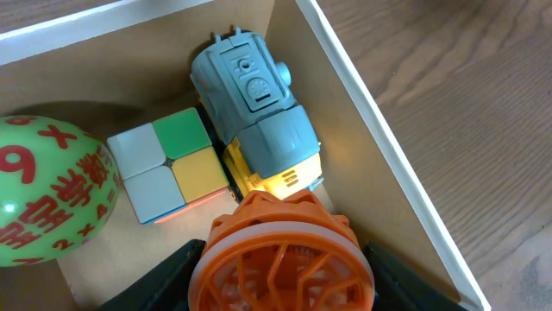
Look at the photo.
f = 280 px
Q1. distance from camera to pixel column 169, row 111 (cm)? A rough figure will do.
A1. 21 centimeters.

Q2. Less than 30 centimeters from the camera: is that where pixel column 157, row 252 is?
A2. Yes.

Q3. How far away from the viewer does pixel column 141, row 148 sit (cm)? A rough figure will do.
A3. 15 centimeters.

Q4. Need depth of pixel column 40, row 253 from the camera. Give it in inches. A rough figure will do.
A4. 5 inches.

